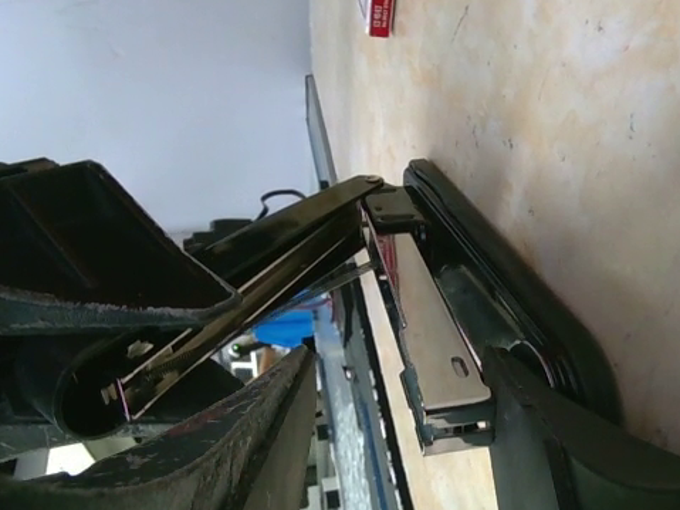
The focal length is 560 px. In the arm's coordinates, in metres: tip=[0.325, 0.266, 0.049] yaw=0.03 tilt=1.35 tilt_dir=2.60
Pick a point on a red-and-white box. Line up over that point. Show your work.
Red-and-white box: pixel (381, 26)
Spot straight below the gripper: (421, 353)
Offset right in the picture ≈ -0.158 m
Offset up in the picture ≈ 0.100 m
Picture right, in the arm's axes = (cos(yaw), sin(yaw)) = (cos(0.03), sin(0.03)) = (1.000, 0.030)
Picture up, in the arm's axes = (-sin(yaw), cos(yaw)) = (-0.030, 1.000)
Move = offset right × picture right + offset up × picture up = -0.158 × (1.000, 0.030) + 0.100 × (-0.030, 1.000) = (-0.161, 0.095) m
Target = tip + move = (0.325, 0.266) + (-0.161, 0.095) = (0.164, 0.361) m
Length of the move = √((-0.161)² + 0.095²) = 0.187 m
Already lined up (within 0.02 m)? 0.187 ≥ 0.02, so no
